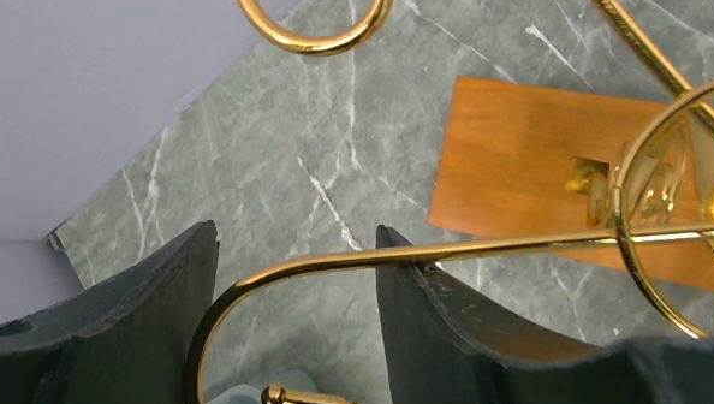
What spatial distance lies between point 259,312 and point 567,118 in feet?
1.02

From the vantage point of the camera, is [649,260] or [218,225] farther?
[218,225]

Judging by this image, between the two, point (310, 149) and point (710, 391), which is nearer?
point (710, 391)

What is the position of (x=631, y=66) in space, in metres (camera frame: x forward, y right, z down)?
(0.400, 0.206, -0.102)

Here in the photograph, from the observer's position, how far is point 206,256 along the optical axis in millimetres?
131

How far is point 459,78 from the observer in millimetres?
413

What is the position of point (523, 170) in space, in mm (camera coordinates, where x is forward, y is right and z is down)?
(401, 125, -24)

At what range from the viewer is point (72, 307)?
8.4cm

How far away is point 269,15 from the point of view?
0.47 m

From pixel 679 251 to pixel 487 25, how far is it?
0.22 m

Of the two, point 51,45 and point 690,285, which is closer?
point 51,45

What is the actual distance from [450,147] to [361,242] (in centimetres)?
11.3

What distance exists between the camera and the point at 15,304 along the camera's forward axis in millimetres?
504

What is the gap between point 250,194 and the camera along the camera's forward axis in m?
0.49

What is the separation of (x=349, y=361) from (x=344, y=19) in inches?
11.95

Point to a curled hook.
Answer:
(212,326)

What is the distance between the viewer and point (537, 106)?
0.40 m

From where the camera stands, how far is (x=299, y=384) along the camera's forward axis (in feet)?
1.51
